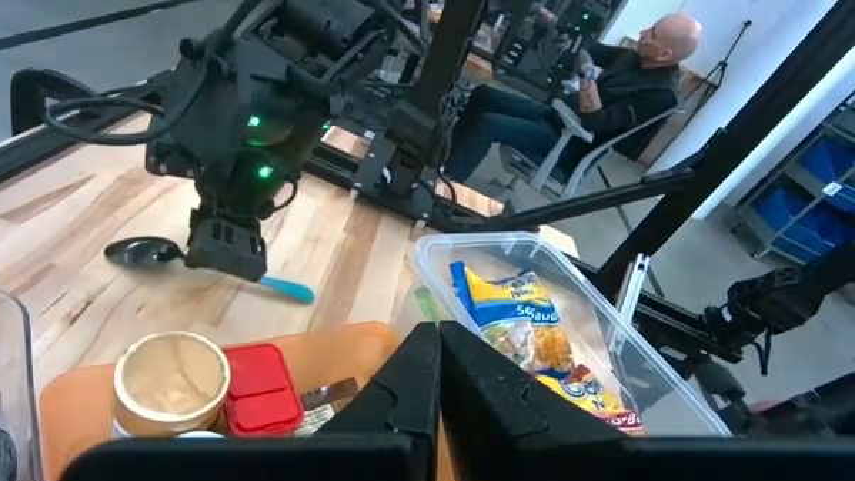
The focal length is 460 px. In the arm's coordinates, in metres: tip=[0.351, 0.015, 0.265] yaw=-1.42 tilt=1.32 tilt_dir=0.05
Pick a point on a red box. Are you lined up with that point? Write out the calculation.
Red box: at (259, 391)
Where the gripper would land if it went straight down: below the image
Offset right in the image ≈ -0.034 m
Offset up in the image ≈ 0.116 m
Image right, in the arm's axes = (cos(yaw), sin(yaw)) = (cos(-1.42), sin(-1.42)) = (0.150, -0.989)
Image up, in the arm's axes = (-sin(yaw), cos(yaw)) = (0.989, 0.150)
Move = offset right * image right + offset up * image up = -0.034 * (0.150, -0.989) + 0.116 * (0.989, 0.150) = (0.110, 0.051) m
Target = tip + move = (0.351, 0.015) + (0.110, 0.051) = (0.461, 0.066) m
Length of the move = sqrt(0.110^2 + 0.051^2) = 0.121 m
Lined up (within 0.02 m)? 0.121 >= 0.02, so no
